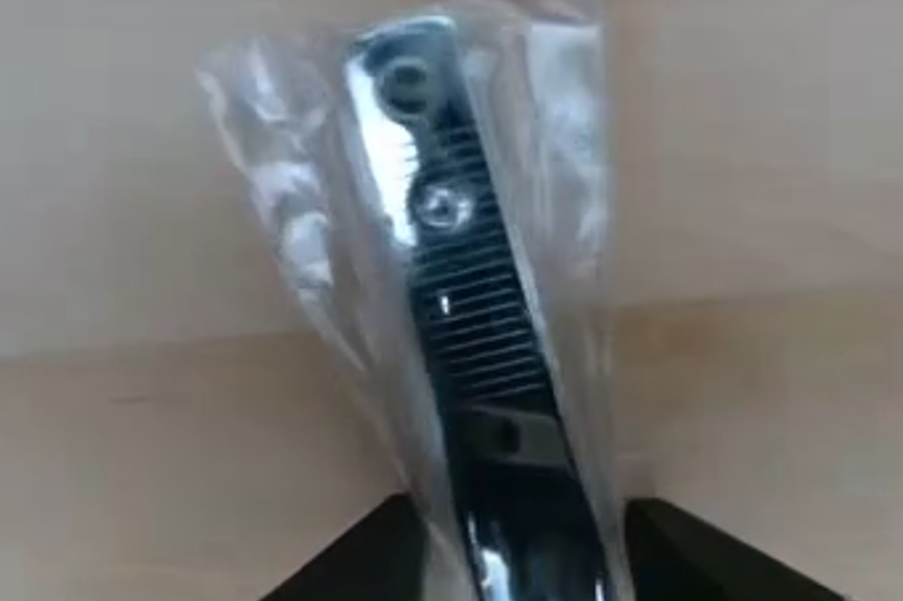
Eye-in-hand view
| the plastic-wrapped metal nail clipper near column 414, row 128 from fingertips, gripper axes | left 14 mm, up 51 mm, back 8 mm |
